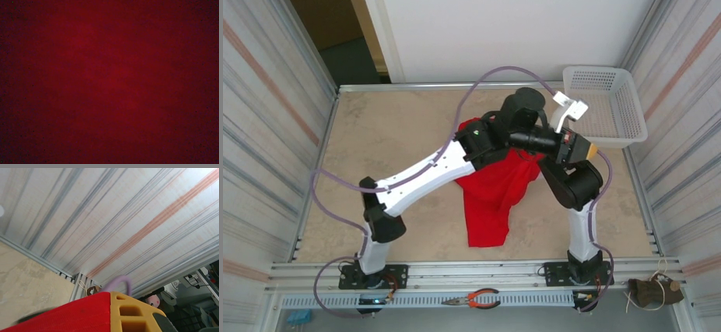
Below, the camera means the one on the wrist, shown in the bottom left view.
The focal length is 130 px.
Can you measure the striped wall near column 120, row 219 to pixel column 95, row 289?

0.33 m

ok so pixel column 95, row 289 and pixel column 52, row 204, which one is further away from the camera in this shot

pixel column 95, row 289

Checking: how far is the striped wall near column 120, row 219 from my camera right now?

0.47 m

how far pixel column 28, row 292 from pixel column 52, row 204

0.31 m

Which of pixel column 149, row 263 and pixel column 97, row 227 is at the greater distance from the camera?

pixel column 149, row 263

How much distance separates the camera from pixel column 190, row 205?

0.42 m

What's the distance to pixel column 212, row 217 from the camera position?

0.44 m

Depth estimate for pixel column 28, row 292, please.

0.45 m

